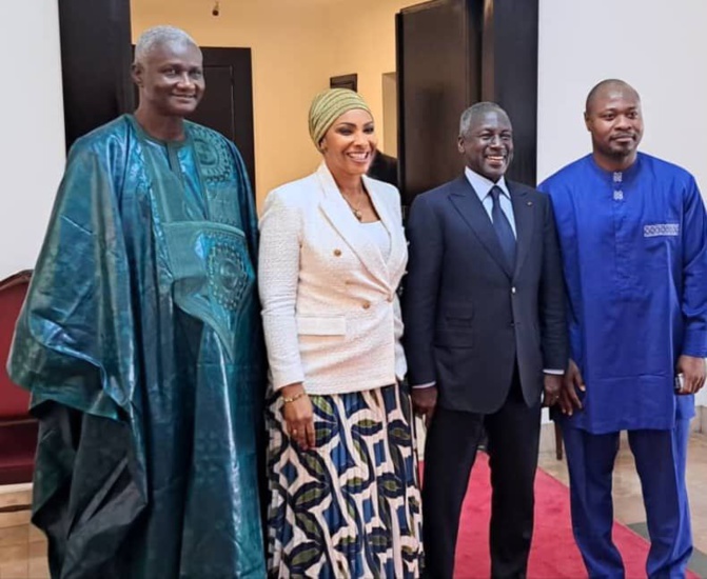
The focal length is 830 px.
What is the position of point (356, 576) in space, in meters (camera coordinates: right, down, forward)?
(0.01, 0.69, 1.99)

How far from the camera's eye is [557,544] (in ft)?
9.49

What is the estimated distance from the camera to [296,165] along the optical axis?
6734 mm

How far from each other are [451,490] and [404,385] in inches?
15.6

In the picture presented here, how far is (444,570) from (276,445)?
2.25 ft

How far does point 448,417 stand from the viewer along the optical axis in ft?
7.43

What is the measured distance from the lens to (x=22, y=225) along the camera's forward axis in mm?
3076

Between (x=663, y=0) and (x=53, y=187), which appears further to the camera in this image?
(x=663, y=0)

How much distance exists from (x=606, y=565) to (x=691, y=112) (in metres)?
2.35

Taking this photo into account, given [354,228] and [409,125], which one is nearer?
[354,228]

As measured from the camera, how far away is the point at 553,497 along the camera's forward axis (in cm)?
331

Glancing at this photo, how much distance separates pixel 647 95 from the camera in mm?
3838

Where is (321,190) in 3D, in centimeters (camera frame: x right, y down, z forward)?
(-8, -24, 202)

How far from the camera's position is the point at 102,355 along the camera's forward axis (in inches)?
73.3

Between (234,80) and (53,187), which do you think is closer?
(53,187)

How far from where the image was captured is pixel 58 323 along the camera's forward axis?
1850mm

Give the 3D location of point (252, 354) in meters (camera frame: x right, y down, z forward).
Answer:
(-0.25, 0.16, 2.02)

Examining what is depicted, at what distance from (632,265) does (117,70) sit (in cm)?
192

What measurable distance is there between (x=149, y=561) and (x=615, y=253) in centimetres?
146

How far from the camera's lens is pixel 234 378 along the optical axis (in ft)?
6.40

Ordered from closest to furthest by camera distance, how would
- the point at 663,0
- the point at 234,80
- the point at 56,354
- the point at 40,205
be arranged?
1. the point at 56,354
2. the point at 40,205
3. the point at 663,0
4. the point at 234,80

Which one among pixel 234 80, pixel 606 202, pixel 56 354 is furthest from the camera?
pixel 234 80

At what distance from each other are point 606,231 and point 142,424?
1.33 metres
